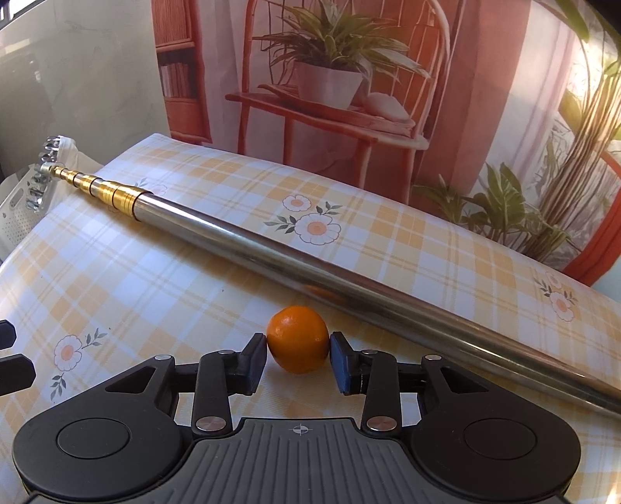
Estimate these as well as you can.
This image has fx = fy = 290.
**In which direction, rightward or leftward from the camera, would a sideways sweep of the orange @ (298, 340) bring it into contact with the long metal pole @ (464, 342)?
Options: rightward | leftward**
rightward

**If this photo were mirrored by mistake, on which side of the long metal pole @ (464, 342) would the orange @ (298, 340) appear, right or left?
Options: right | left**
right

